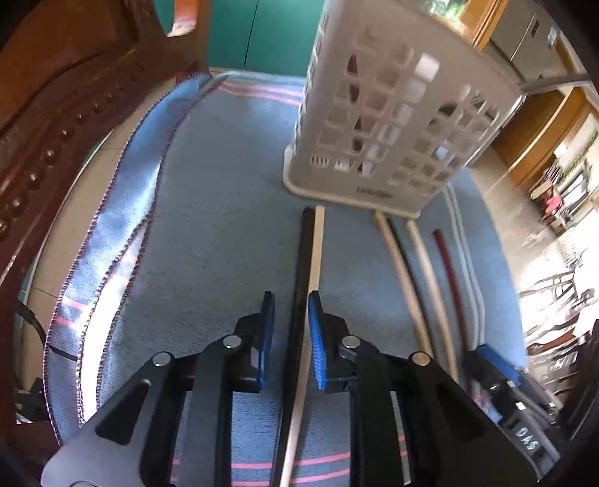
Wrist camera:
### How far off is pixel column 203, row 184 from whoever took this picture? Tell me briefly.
Pixel column 203, row 184 is at a depth of 15.1 cm.

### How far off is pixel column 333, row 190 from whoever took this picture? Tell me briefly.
Pixel column 333, row 190 is at a depth of 17.3 cm.

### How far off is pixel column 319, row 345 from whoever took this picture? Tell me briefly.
Pixel column 319, row 345 is at a depth of 8.4 cm.

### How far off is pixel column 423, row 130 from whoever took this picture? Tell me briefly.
Pixel column 423, row 130 is at a depth of 11.6 cm.

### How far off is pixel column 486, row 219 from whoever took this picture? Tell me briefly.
Pixel column 486, row 219 is at a depth of 21.8 cm.

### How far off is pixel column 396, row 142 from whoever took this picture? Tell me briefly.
Pixel column 396, row 142 is at a depth of 12.9 cm.

